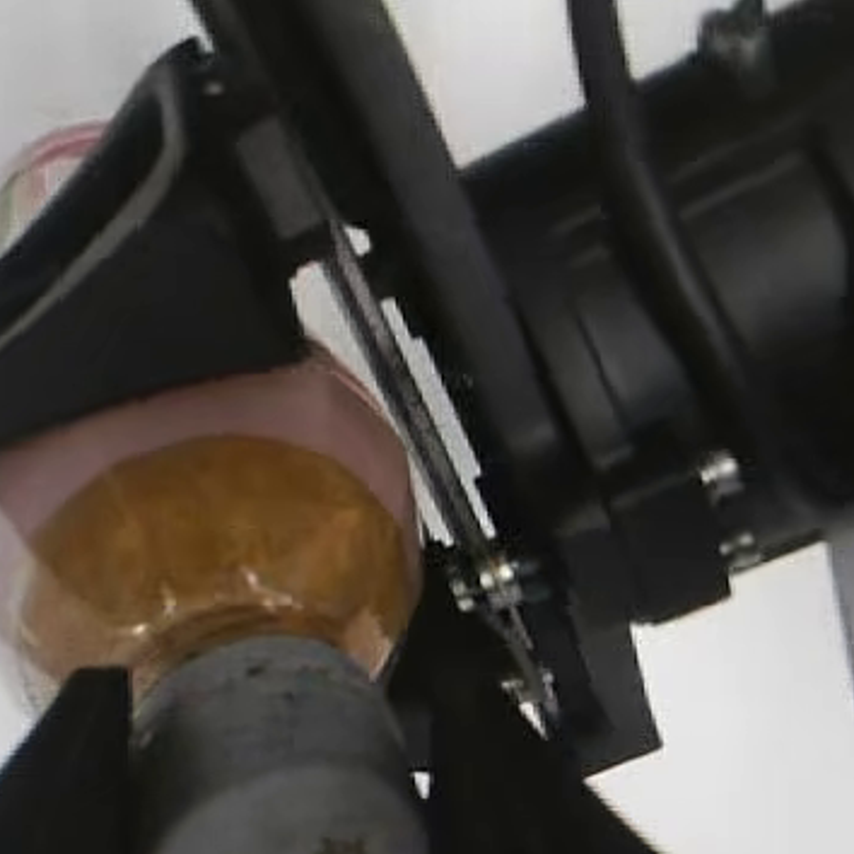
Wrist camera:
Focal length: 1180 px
Query: Let me know the depth of the grey cap at pixel (278,806). I need it in centimetres. Round it.
Result: 10 centimetres
